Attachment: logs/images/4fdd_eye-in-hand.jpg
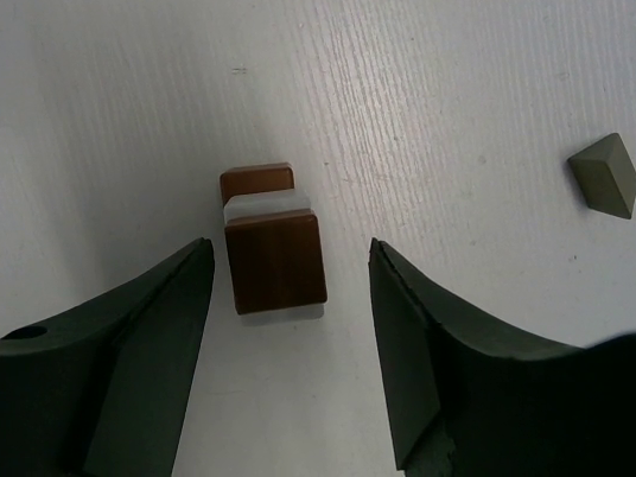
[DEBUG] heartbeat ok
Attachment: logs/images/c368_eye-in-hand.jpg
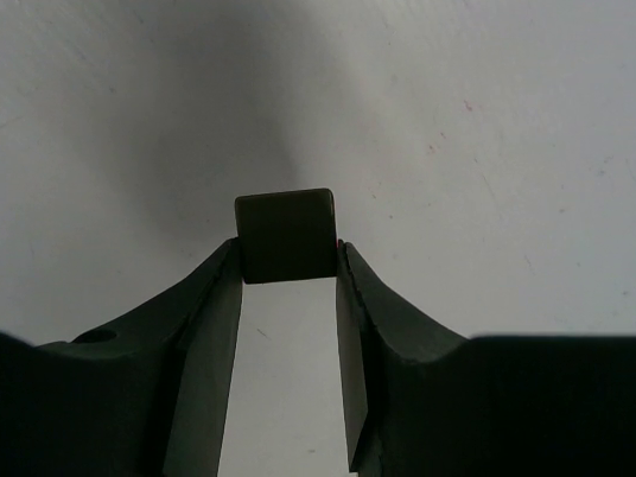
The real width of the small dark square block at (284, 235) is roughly 2.9 centimetres.
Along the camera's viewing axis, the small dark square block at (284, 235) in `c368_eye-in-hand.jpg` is 13.7 centimetres out.
